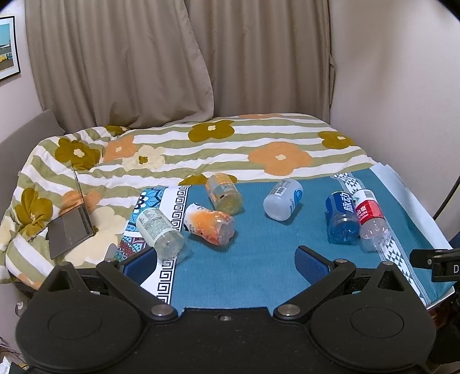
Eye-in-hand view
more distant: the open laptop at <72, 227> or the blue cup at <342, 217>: open laptop
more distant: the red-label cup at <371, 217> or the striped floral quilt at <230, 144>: striped floral quilt
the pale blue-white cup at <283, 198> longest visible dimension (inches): 3.7
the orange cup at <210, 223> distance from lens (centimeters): 36.7
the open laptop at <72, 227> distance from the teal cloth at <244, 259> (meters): 0.737
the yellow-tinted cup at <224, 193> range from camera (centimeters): 42.1
